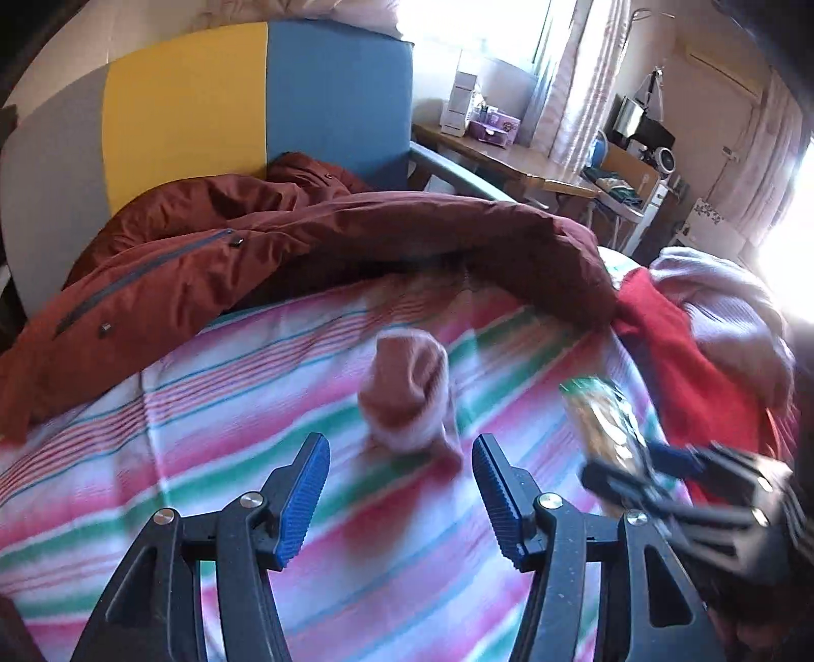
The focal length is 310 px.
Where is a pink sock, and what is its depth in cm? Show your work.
Location: (407, 397)
Endpoints: (358, 404), (451, 391)
Size in pixels = sqrt((451 - 358)^2 + (404 - 391)^2) = 94 px
True size: about 4.5 cm
Depth = focal length * true size / size in pixels = 310 * 4.5 / 94 = 14.8 cm
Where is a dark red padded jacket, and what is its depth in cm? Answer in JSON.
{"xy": [306, 245], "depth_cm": 22.2}
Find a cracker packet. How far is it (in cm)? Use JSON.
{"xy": [601, 423], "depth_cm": 14.1}
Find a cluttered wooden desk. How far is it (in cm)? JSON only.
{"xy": [509, 158], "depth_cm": 76.1}
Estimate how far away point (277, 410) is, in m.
0.188
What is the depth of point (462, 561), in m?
0.150
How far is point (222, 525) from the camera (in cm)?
6.2
